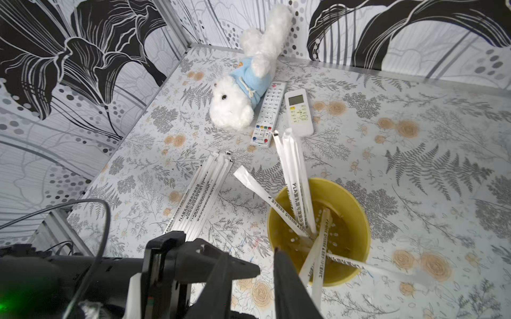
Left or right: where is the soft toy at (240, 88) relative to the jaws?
Easy: left.
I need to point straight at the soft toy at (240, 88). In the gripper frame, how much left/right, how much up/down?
Shift 34 millimeters left and 40 millimeters up.
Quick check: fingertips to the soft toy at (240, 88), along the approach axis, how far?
387 millimeters or so.
